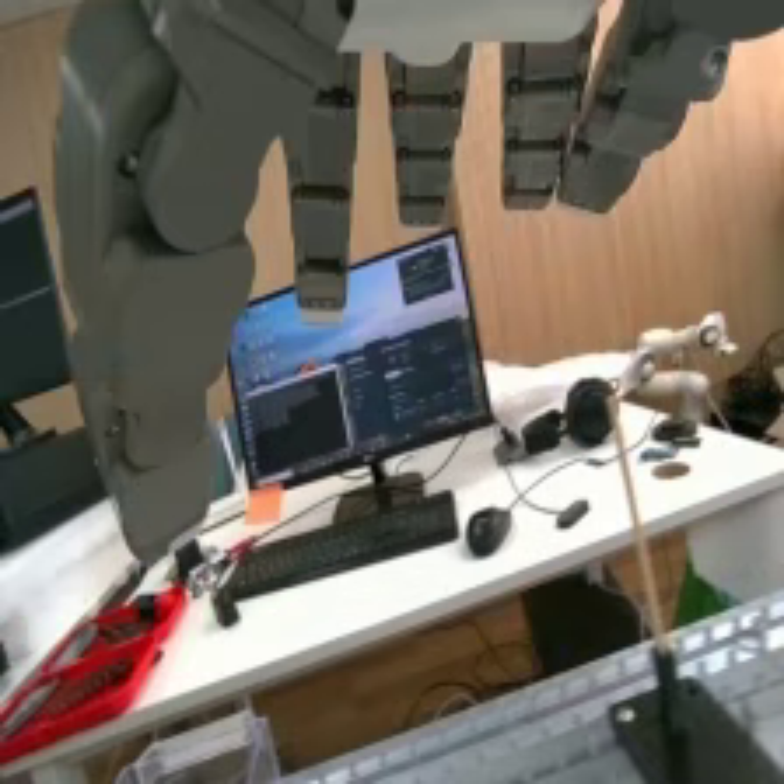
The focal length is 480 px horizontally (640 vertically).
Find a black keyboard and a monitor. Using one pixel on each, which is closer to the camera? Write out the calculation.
Black keyboard: at (425, 523), depth ≈ 86.6 cm
Monitor: at (400, 372), depth ≈ 102.9 cm
Compare the depths: 86.6 < 102.9
Closer to the camera: black keyboard
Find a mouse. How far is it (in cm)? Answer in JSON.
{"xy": [488, 530], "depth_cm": 74.7}
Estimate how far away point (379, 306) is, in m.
1.03
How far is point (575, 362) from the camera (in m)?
1.17
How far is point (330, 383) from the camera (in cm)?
104.5
